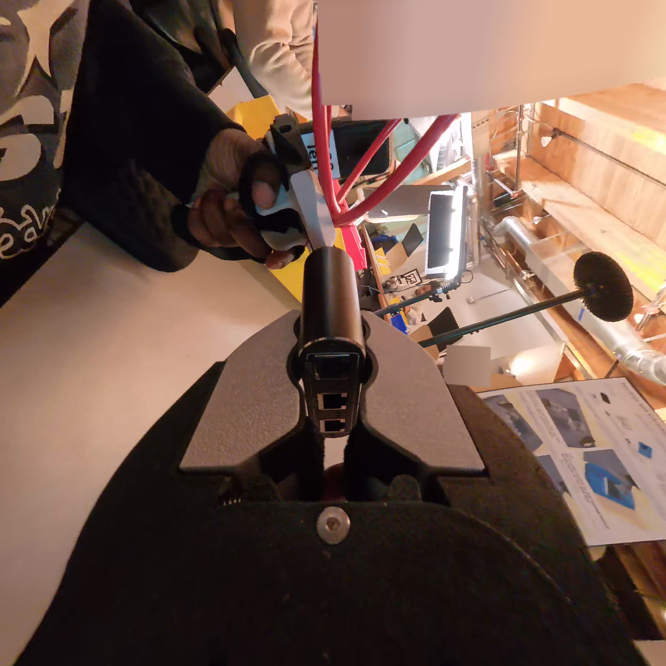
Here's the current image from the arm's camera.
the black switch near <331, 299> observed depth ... 0.10 m
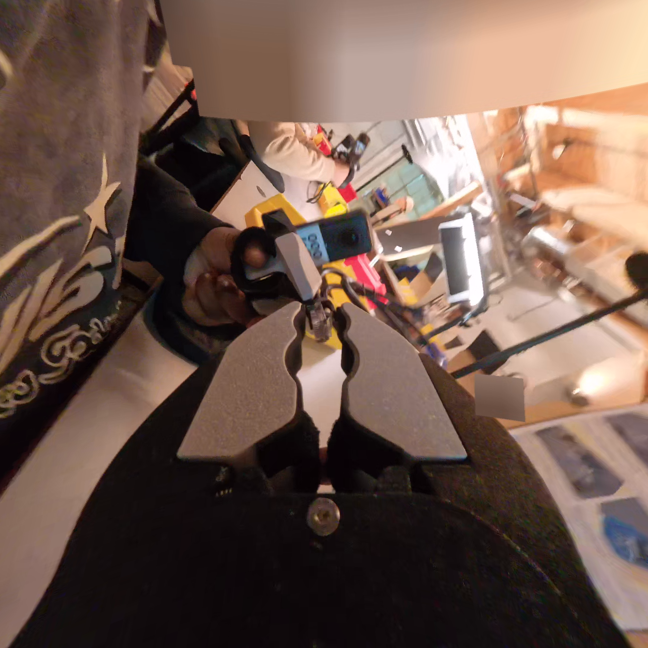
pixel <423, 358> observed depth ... 0.09 m
